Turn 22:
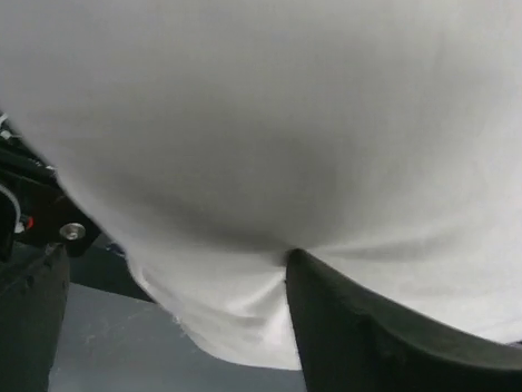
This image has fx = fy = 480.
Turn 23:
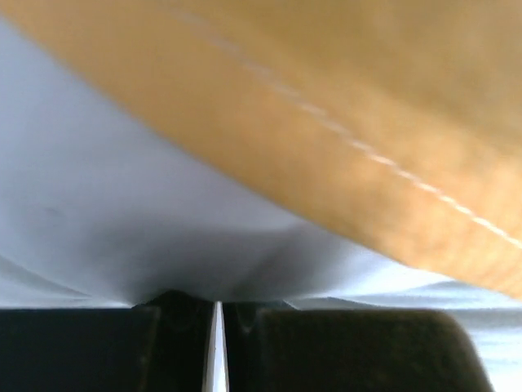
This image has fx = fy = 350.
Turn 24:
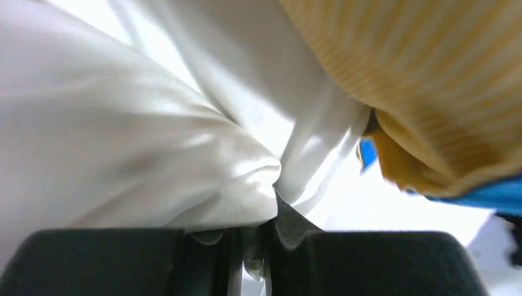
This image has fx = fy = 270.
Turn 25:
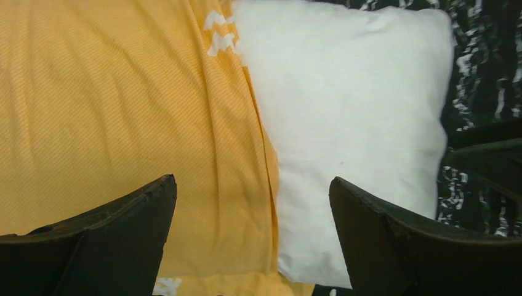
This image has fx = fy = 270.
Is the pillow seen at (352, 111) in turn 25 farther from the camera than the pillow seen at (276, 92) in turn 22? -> Yes
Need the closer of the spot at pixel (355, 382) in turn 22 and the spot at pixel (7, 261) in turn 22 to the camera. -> spot at pixel (355, 382) in turn 22
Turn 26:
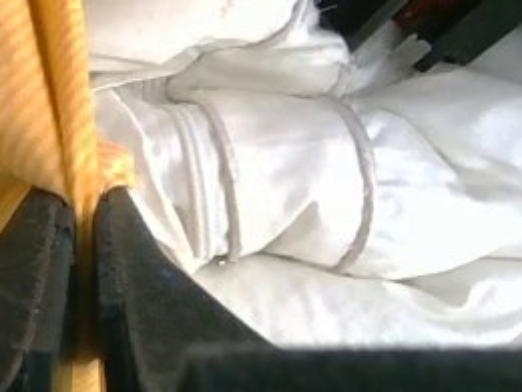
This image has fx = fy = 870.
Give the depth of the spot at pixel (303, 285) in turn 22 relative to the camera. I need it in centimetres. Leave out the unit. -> 12.3
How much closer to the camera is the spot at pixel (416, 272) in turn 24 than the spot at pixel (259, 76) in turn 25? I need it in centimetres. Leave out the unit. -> 19.1
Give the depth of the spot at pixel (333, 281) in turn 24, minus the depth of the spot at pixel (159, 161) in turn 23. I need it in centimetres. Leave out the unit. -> -4.2
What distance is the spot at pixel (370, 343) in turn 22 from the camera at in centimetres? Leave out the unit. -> 8.2
